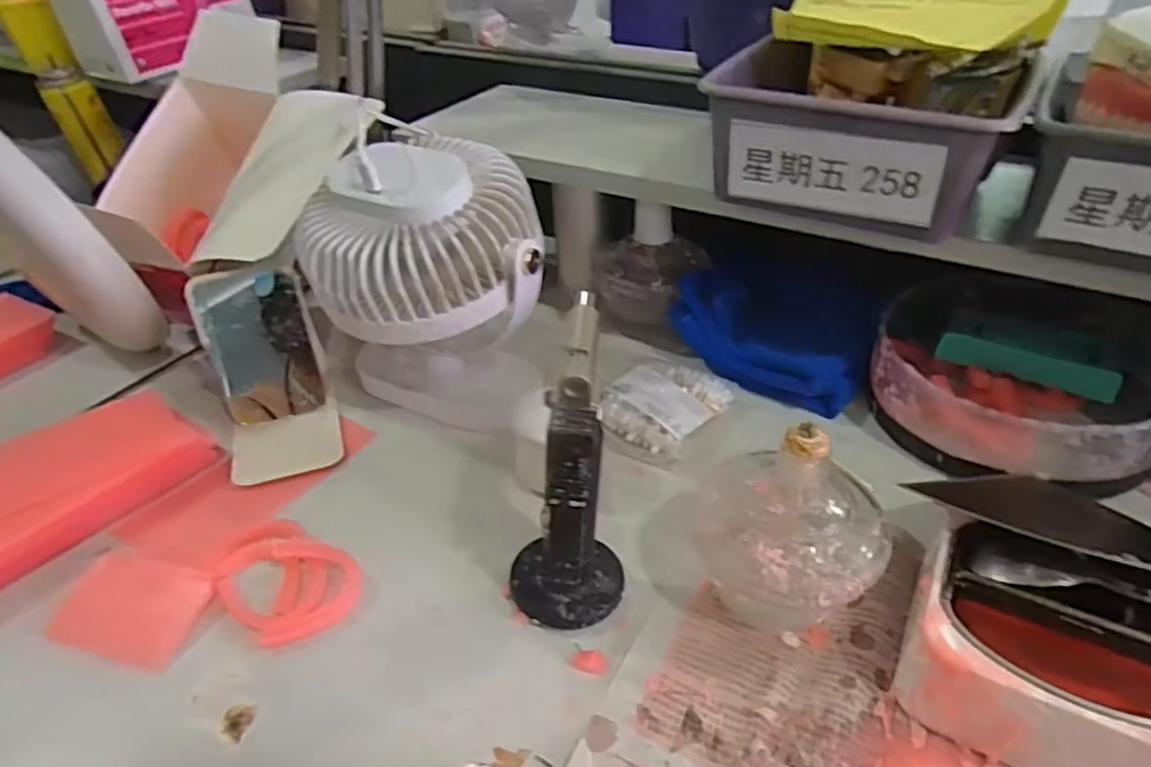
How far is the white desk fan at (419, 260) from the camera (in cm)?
43.7
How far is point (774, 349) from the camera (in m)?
0.45
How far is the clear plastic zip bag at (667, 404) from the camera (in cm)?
46.0
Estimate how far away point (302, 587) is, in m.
0.35
